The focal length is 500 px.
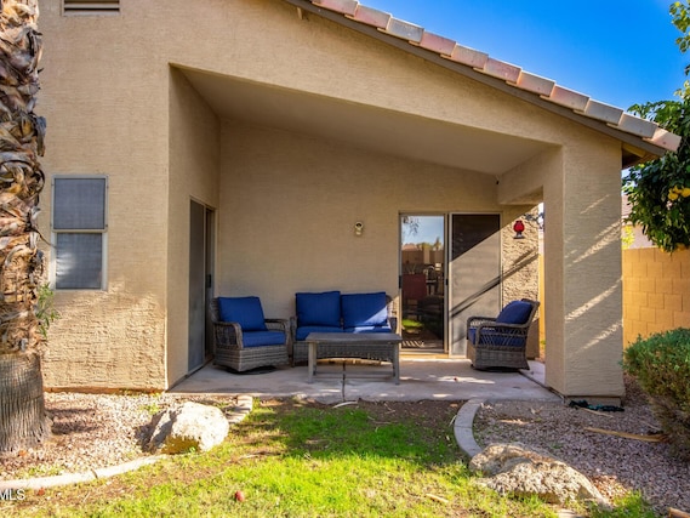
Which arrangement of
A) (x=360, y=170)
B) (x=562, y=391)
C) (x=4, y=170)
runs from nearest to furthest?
(x=4, y=170) < (x=562, y=391) < (x=360, y=170)

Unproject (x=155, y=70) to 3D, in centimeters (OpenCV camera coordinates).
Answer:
(-229, -227, 601)

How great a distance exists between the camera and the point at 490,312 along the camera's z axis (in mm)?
8837

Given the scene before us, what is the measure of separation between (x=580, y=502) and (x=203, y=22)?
616 cm

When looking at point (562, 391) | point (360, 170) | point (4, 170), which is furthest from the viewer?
point (360, 170)

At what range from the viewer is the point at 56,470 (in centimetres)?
366

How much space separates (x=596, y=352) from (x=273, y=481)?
4.02 m

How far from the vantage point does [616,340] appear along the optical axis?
573 cm

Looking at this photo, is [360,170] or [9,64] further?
[360,170]

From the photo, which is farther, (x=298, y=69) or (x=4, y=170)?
(x=298, y=69)

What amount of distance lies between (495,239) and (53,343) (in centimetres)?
687

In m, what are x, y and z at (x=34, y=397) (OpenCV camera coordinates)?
(-2.50, 1.11, 3.97)

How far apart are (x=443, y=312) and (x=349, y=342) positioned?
2591mm

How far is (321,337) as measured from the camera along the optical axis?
6841 millimetres

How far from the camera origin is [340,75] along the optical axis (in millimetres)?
5935

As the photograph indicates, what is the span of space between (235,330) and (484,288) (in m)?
4.35

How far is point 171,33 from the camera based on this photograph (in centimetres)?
605

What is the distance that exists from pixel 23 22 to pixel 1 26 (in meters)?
0.19

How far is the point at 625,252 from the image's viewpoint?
8106 millimetres

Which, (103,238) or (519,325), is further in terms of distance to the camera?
(519,325)

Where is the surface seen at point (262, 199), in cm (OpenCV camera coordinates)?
(-143, -103, 867)

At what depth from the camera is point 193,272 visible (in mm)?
7189

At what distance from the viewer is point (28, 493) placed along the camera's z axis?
3.39m
